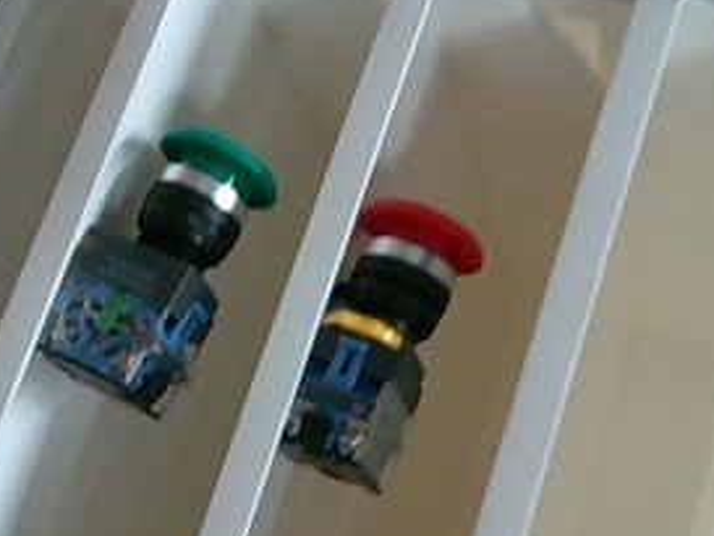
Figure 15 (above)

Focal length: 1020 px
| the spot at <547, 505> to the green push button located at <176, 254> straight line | 0.120 m |
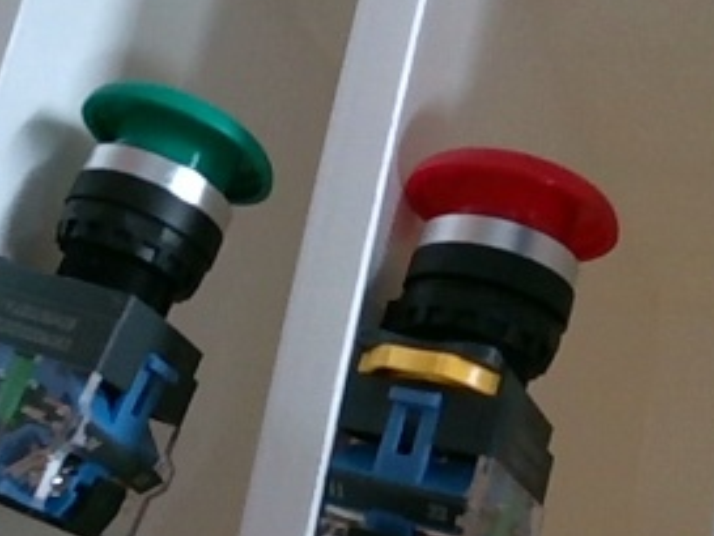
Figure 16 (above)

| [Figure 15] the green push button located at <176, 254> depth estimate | 0.282 m |
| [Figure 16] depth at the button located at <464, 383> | 0.156 m |
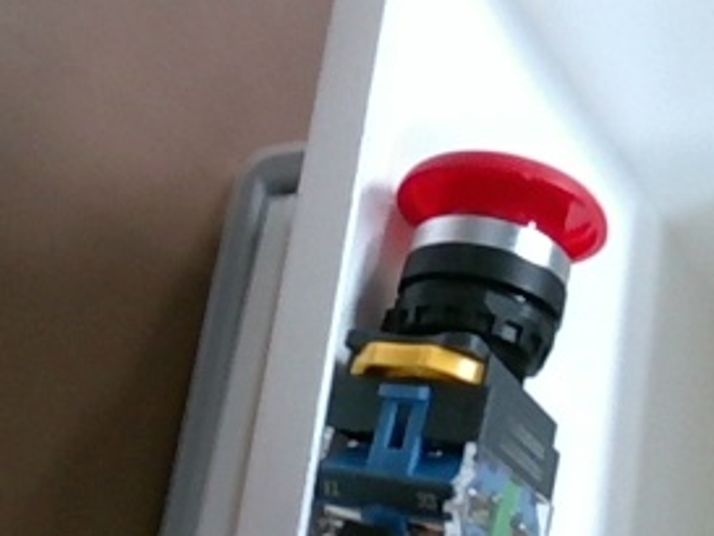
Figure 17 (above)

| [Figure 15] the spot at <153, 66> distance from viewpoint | 0.286 m |
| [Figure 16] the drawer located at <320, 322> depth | 0.157 m |
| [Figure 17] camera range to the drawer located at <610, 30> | 0.270 m |
